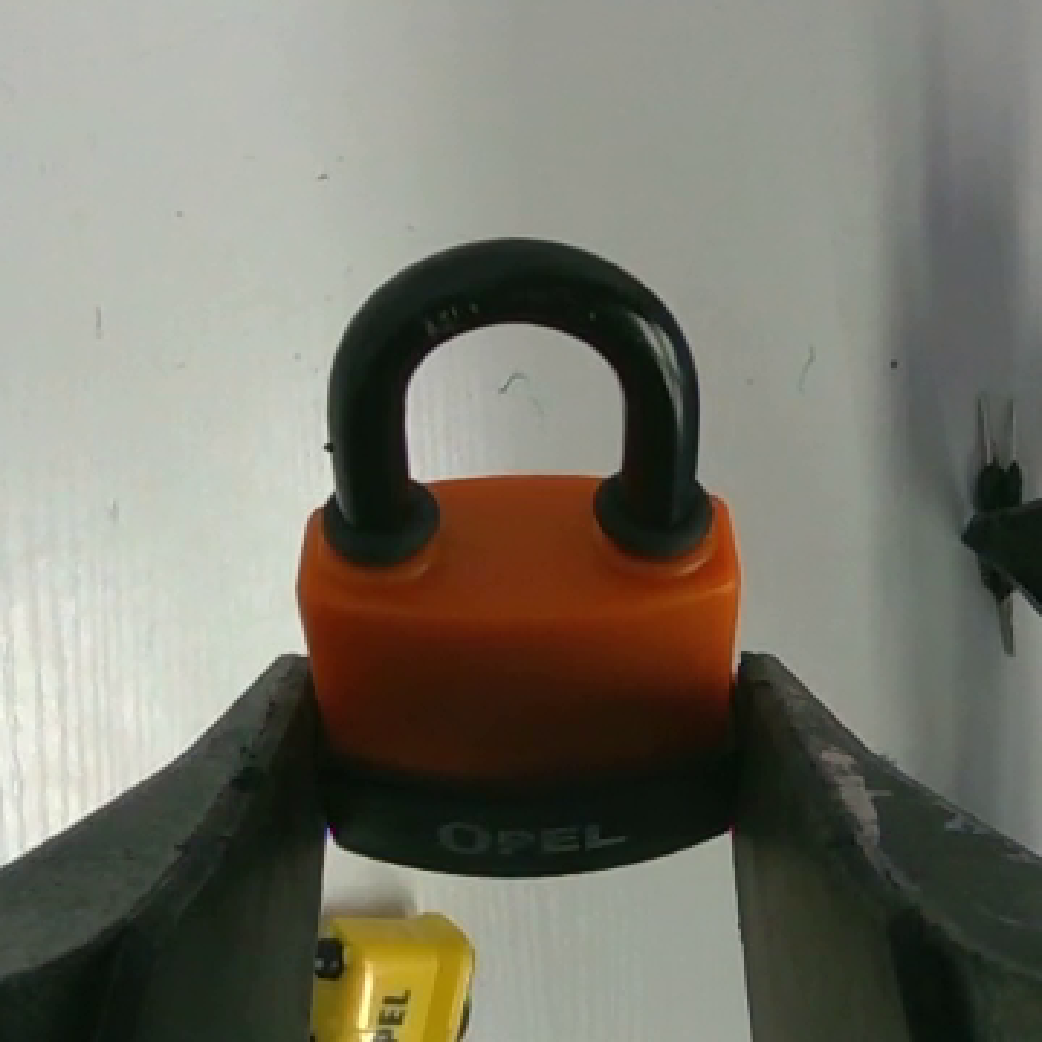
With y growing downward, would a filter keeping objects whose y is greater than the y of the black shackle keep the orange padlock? yes
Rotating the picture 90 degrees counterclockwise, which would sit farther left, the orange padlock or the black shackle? the black shackle
